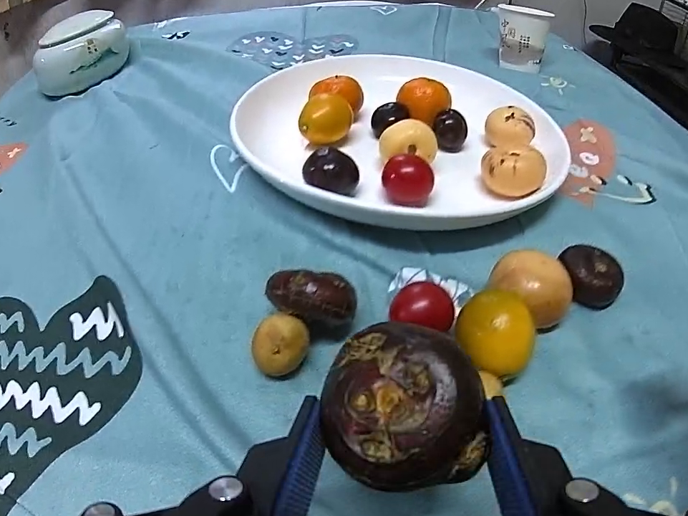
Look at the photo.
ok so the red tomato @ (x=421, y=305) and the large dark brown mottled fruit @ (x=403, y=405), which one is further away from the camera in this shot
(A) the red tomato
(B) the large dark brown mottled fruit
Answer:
A
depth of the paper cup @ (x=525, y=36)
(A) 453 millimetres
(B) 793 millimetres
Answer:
A
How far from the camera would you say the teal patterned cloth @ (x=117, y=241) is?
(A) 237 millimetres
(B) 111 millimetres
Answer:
A
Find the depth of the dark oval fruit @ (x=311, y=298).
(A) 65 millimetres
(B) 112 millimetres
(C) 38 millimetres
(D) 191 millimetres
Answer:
D
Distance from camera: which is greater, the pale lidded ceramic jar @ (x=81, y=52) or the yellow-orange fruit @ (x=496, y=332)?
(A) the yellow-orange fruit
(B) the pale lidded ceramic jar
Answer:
B
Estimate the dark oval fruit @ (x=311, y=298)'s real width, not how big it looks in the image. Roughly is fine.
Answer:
22 millimetres
